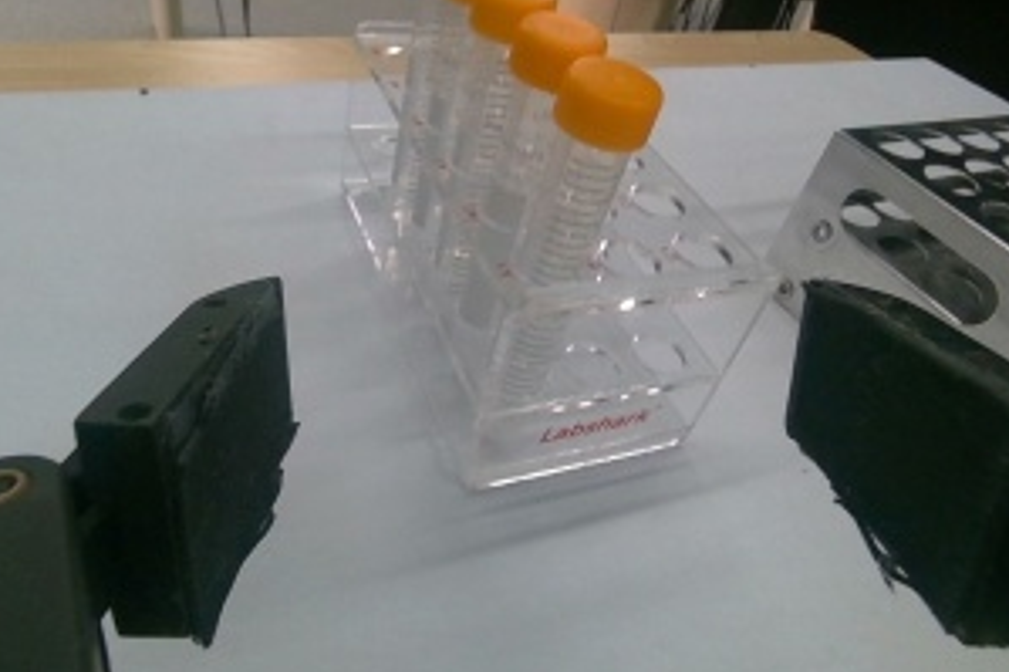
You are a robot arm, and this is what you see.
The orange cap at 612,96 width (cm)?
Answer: approximately 1.9 cm
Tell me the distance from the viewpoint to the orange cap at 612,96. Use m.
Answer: approximately 0.144 m
